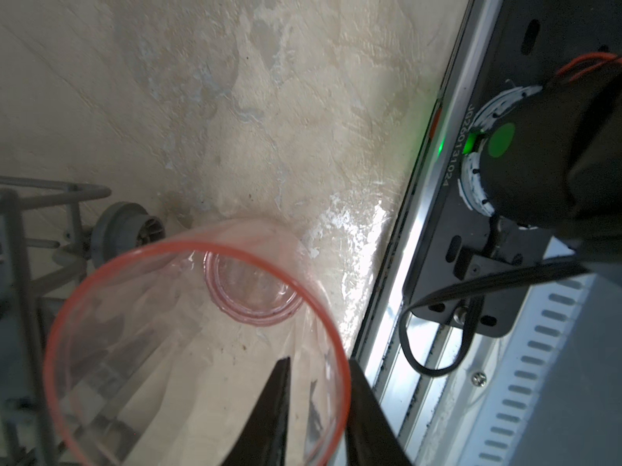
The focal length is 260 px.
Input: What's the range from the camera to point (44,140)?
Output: 146 mm
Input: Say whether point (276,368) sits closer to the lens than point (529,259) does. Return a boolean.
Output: True
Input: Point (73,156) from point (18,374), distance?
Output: 117 mm
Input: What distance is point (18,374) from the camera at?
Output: 77 mm
